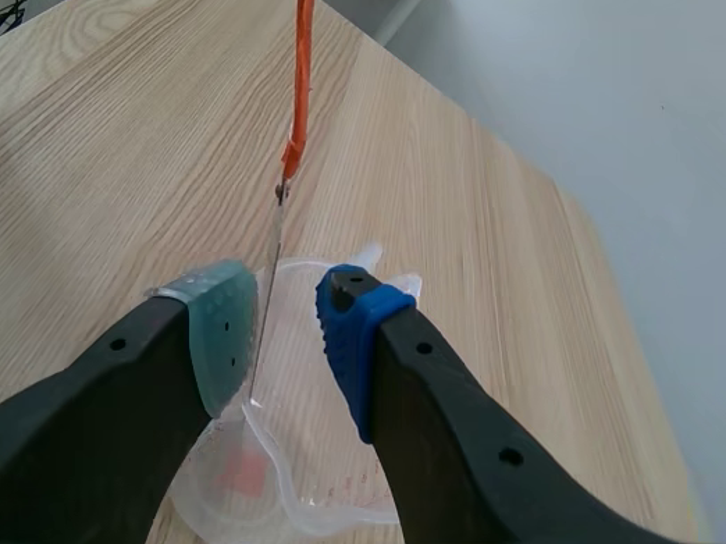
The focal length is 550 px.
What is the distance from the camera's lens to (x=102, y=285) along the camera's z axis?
0.791ft

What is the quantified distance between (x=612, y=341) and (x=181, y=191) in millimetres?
441

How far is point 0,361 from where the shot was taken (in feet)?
0.643

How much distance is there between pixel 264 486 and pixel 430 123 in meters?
0.467

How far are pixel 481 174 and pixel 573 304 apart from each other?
16.8 cm

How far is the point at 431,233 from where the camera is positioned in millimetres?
457

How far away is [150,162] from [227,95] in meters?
0.112

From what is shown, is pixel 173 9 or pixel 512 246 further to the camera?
pixel 512 246

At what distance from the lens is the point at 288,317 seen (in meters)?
0.300

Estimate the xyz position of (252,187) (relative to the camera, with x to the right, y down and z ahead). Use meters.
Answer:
(-0.072, -0.055, 0.350)

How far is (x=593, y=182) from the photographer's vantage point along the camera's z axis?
946 mm

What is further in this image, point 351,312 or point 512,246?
point 512,246

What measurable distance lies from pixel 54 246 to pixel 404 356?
8.33 inches

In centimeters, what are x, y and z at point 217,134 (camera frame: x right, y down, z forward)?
(-9.7, -9.2, 36.0)

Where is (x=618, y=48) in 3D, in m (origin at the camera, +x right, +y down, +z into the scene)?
(0.418, -0.367, 0.901)

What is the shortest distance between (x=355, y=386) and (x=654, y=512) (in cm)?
40.3

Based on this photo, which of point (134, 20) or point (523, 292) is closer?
point (134, 20)

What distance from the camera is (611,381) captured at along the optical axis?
1.619ft

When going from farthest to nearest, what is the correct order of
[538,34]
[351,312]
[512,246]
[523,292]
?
[538,34] → [512,246] → [523,292] → [351,312]

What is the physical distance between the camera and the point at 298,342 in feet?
0.960

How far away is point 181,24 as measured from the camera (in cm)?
41.4

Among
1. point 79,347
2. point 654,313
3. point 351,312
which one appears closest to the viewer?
point 351,312

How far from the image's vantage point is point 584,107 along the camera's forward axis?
3.098ft
